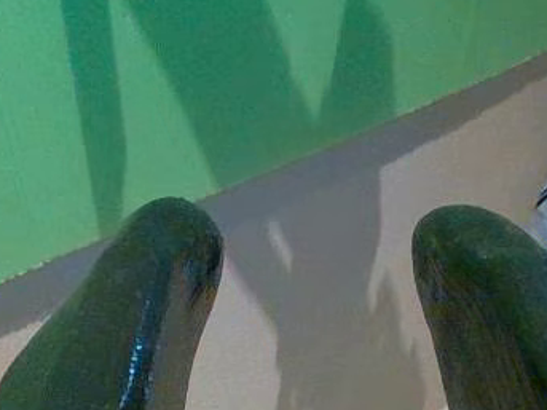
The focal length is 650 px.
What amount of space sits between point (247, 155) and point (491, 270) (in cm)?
21.6

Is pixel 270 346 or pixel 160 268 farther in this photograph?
pixel 270 346

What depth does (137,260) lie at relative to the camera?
0.261 feet

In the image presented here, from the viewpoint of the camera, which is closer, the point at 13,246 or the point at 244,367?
the point at 13,246

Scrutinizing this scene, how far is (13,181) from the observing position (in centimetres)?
22.8

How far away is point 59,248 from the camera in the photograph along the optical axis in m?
0.255

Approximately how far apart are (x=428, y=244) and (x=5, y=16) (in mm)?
158

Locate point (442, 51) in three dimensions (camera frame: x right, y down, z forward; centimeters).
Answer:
(8.7, -7.9, 33.1)

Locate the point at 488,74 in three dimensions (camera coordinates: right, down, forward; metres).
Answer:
(0.124, -0.075, 0.371)

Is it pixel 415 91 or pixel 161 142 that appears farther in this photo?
pixel 415 91

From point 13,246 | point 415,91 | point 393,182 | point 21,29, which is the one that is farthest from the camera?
point 393,182

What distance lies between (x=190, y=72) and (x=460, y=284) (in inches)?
7.17

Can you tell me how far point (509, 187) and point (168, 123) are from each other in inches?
14.17

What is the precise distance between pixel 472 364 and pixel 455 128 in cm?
35.3

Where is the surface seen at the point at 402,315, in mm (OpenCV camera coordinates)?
(109, 92, 555)

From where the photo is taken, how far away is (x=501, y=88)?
1.374 ft

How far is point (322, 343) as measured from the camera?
0.494 m

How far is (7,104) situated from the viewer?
0.211 meters

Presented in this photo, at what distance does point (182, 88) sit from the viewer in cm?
24.8

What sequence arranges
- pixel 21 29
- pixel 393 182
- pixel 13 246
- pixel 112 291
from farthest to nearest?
pixel 393 182, pixel 13 246, pixel 21 29, pixel 112 291

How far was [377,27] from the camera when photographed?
11.49 inches

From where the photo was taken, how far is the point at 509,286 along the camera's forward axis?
0.243ft

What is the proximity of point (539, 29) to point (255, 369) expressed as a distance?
283mm
